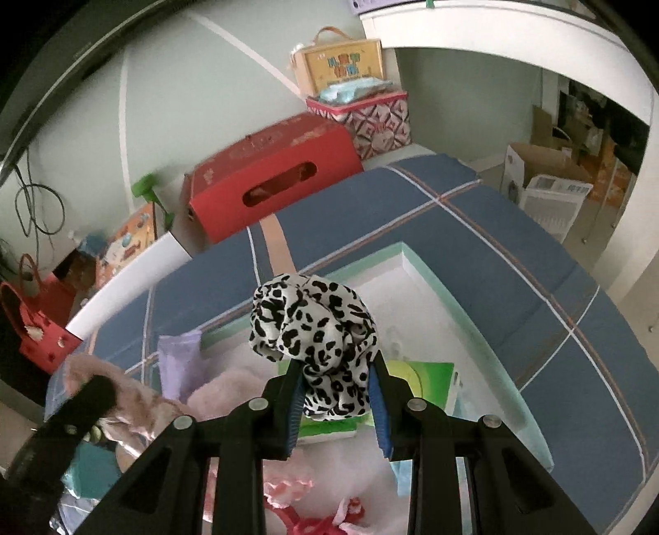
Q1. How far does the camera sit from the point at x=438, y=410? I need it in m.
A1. 0.076 metres.

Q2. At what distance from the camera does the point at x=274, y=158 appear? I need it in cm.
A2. Around 40.6 centimetres.

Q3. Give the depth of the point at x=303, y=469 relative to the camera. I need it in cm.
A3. 13.7 centimetres from the camera.

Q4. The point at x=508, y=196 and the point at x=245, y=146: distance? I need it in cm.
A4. Just about 62.2 centimetres.

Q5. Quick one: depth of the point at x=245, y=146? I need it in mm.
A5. Estimated at 486 millimetres.

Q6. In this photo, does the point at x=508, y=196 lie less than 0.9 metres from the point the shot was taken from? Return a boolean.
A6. true

